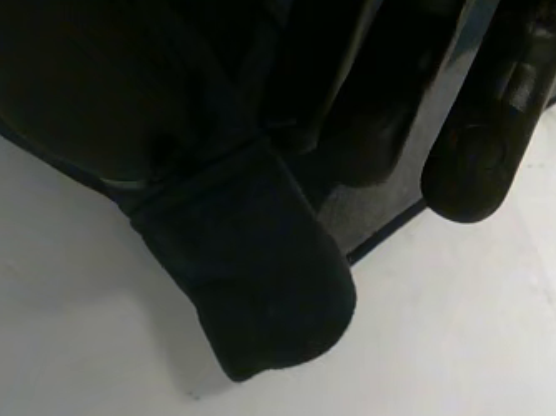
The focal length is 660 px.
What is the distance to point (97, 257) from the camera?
0.145 meters

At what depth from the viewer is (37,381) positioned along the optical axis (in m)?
0.131

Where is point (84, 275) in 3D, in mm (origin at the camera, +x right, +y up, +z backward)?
(-42, -15, -142)

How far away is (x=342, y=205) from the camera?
0.604ft

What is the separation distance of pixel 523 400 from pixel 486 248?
48 mm

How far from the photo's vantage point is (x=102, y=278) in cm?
14.4

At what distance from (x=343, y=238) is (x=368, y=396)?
0.042 metres

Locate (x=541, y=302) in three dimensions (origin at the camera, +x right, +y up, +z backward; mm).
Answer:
(89, -32, -223)

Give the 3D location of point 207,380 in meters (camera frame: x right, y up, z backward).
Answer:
(-0.016, -0.039, -0.150)

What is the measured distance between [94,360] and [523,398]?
135 millimetres

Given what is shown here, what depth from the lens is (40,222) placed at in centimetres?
14.0

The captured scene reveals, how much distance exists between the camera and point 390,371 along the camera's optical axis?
17.9 cm

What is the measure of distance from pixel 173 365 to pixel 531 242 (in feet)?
0.462

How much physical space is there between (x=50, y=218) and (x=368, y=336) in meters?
0.089

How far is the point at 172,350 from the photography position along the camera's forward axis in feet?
0.484

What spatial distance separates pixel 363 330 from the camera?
0.585ft

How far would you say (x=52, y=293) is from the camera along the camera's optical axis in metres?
0.137
